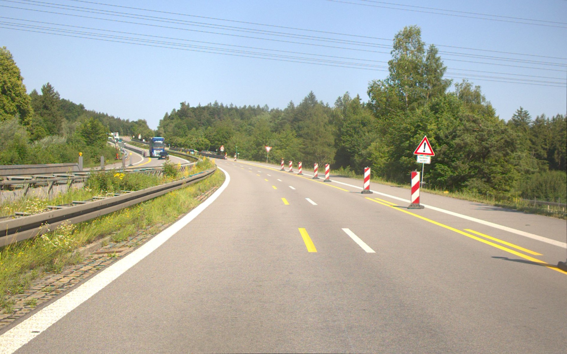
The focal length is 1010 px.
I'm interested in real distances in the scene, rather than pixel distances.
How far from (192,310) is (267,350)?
6.97 ft

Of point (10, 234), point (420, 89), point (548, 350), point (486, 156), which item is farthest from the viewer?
point (420, 89)

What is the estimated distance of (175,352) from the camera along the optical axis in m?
7.84

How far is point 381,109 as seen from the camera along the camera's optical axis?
262 feet

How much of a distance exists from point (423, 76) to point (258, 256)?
64107 mm

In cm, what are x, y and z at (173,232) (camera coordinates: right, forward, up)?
(-215, 2010, -117)

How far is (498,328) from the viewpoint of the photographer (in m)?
9.09

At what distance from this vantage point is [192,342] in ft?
27.2

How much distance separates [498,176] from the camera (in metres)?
56.2

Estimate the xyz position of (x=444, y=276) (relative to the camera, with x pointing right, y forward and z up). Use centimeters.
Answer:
(213, 1320, -134)

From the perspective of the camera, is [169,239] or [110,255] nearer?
[110,255]

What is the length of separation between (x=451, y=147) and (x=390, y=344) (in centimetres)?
5497

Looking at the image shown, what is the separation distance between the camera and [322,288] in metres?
11.8

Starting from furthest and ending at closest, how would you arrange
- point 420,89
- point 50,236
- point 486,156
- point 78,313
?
point 420,89 > point 486,156 > point 50,236 > point 78,313

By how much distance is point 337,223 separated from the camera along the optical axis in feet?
76.4

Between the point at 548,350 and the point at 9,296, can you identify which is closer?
the point at 548,350

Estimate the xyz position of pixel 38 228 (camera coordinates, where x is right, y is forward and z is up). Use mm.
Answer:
(-3155, 13152, -713)

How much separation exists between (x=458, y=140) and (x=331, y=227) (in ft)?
136

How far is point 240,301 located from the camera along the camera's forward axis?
10.7 metres

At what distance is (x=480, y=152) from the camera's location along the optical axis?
54.5 metres

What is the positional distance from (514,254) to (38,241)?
24.5ft

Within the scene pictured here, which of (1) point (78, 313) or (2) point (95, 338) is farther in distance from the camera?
(1) point (78, 313)

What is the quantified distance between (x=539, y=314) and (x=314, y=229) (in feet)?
37.5
